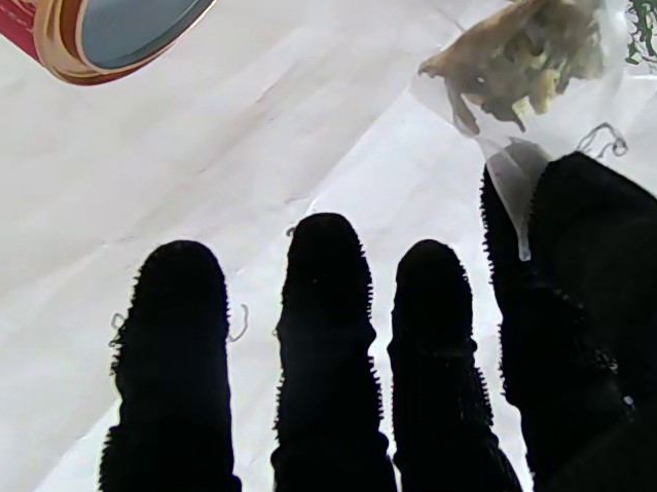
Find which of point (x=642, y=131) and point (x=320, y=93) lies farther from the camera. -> point (x=642, y=131)
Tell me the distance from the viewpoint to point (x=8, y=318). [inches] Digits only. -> 13.8
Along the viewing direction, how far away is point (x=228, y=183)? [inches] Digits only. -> 16.7
